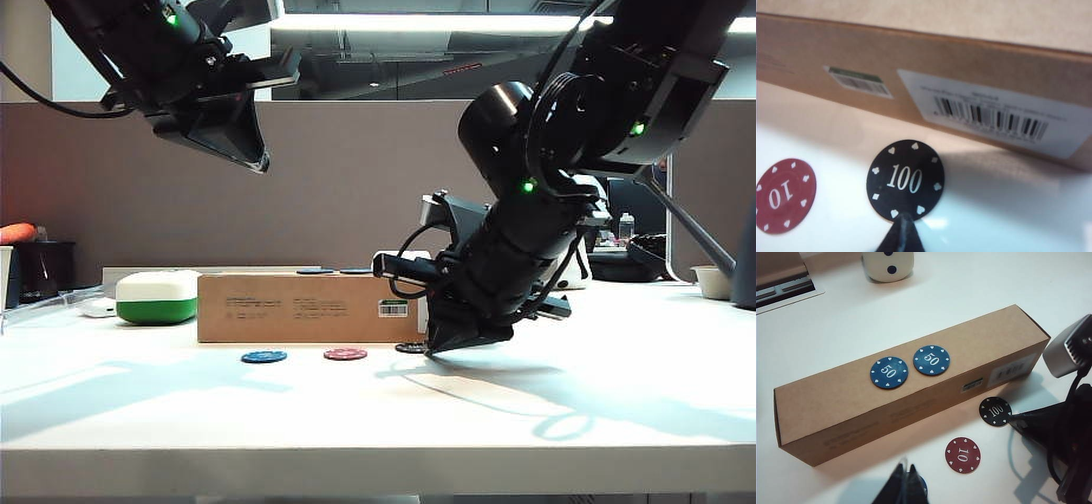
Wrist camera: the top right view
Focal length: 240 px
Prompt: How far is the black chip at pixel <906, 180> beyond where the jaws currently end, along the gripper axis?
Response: About 0.8 inches.

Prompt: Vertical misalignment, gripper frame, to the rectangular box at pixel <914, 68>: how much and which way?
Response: It's 2.3 inches up.

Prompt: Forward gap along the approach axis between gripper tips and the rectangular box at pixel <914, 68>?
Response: Roughly 0.4 inches ahead of the tips.

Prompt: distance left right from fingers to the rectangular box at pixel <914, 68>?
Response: It's 0.2 inches right.

